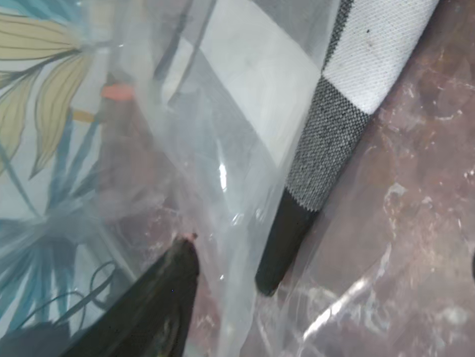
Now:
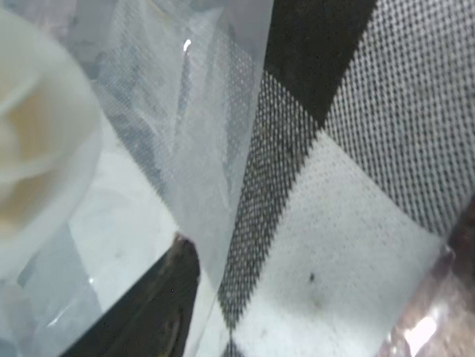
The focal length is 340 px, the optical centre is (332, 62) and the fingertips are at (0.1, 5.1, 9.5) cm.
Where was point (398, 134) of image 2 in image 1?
out of view
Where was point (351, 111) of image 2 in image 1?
out of view
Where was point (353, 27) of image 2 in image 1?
out of view
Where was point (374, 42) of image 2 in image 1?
out of view
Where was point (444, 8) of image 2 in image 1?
out of view
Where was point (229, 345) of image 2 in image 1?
[320, 78]
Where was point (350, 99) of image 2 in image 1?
out of view
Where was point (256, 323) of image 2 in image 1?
[336, 62]
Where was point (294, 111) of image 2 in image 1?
out of view
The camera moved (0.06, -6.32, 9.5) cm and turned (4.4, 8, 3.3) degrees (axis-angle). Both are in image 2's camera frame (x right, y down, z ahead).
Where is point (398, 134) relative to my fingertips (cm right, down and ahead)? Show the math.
Same point in image 1: out of view, so can't triangulate
Depth ≈ 10.6 cm
Right of the camera ≈ 2.1 cm
Down from the camera ≈ 2.1 cm
Offset = (right, down, depth) − fingertips = (2.1, 2.1, 10.6) − (0.1, 5.1, 9.5) = (2.0, -3.0, 1.1) cm
Between the fingers? no
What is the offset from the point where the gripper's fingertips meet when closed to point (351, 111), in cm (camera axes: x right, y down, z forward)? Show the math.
Same point in image 1: out of view, so can't triangulate
Depth ≈ 11.5 cm
Right of the camera = (x − centre x) × depth ÷ focal length = (351 − 332) × 11.5 ÷ 340 = 0.6 cm
Down from the camera = (y − centre y) × depth ÷ focal length = (111 − 62) × 11.5 ÷ 340 = 1.7 cm
Offset = (right, down, depth) − fingertips = (0.6, 1.7, 11.5) − (0.1, 5.1, 9.5) = (0.5, -3.4, 2.0) cm
Between the fingers? no
